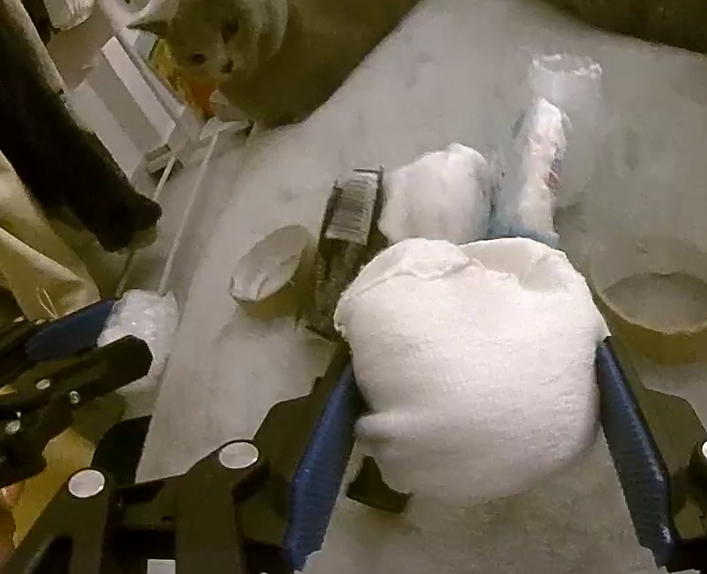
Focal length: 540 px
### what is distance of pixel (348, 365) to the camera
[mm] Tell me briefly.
From the lens, pixel (348, 365) is about 115 millimetres away.

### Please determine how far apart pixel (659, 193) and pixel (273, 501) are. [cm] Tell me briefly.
The actual distance between pixel (659, 193) and pixel (273, 501) is close to 21.1 centimetres.

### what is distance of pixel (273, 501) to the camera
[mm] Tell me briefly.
Pixel (273, 501) has a depth from the camera of 77 millimetres.

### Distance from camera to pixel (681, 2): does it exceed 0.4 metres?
No

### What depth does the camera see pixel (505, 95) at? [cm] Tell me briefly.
The camera sees pixel (505, 95) at a depth of 31.1 centimetres.

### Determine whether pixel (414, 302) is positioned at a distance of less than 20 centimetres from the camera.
Yes

